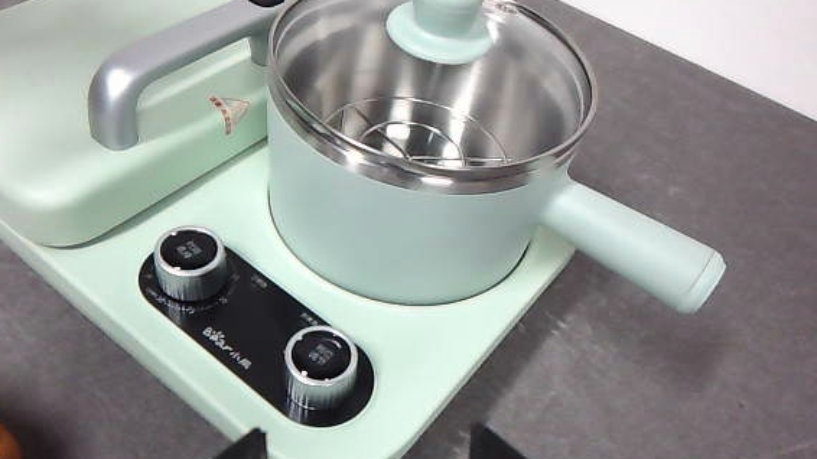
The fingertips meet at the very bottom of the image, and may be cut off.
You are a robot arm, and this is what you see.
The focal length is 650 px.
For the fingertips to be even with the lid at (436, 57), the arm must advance 20cm.
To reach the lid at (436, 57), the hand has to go right.
